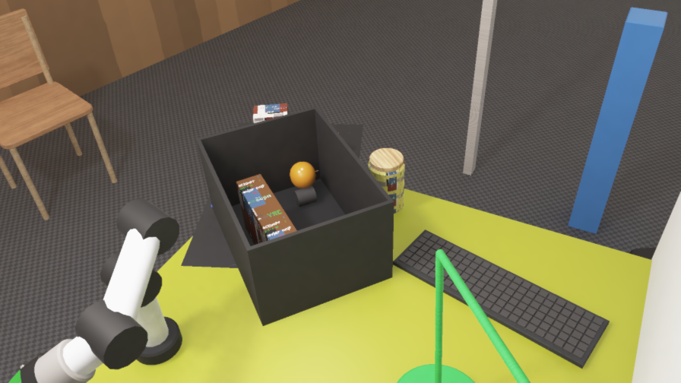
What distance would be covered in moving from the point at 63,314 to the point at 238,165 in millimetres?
1477

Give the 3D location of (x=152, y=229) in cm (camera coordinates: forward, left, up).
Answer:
(98.4, 31.6, -6.5)

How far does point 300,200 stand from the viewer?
1.449m

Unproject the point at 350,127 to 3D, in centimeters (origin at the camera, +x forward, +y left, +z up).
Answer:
(174.9, -2.8, 19.2)

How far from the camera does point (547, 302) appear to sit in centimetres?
119.4

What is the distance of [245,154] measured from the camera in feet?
4.639

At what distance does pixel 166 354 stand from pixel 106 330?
0.295m

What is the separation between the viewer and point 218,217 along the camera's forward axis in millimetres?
1405

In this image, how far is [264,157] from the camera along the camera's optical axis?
1.444 metres

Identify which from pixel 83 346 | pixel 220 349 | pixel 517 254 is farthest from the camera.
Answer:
pixel 517 254

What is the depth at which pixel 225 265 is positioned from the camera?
4.378 feet

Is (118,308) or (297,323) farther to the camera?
(297,323)

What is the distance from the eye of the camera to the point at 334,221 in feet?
3.637

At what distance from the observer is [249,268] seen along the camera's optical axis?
1.107 m

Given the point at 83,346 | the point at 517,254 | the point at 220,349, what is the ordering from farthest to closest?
the point at 517,254, the point at 220,349, the point at 83,346

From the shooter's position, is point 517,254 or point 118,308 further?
point 517,254

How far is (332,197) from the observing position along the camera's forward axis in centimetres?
149.7

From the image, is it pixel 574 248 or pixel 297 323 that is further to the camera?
pixel 574 248

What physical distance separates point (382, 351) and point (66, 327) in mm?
1743

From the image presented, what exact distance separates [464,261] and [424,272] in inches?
3.75

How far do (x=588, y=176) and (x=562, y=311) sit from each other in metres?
1.499

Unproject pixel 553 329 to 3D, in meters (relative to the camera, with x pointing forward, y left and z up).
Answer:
(1.142, -0.416, -0.269)

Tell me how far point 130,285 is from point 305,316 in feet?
1.327
